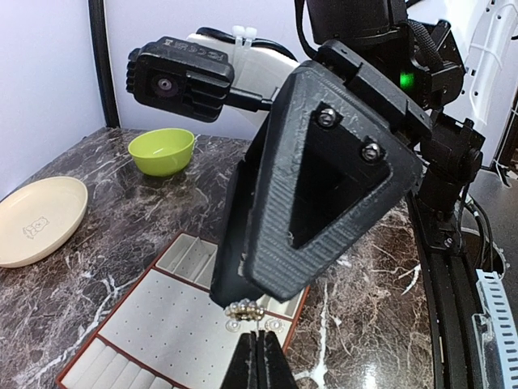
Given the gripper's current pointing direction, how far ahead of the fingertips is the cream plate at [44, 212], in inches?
10 in
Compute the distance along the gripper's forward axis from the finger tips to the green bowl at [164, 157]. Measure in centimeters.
32 cm
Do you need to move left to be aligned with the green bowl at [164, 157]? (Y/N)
Y
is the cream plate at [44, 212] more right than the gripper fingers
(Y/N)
N
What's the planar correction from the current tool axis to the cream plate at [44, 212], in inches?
13 in to the left / 3 in down
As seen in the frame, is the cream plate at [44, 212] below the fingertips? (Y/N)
N
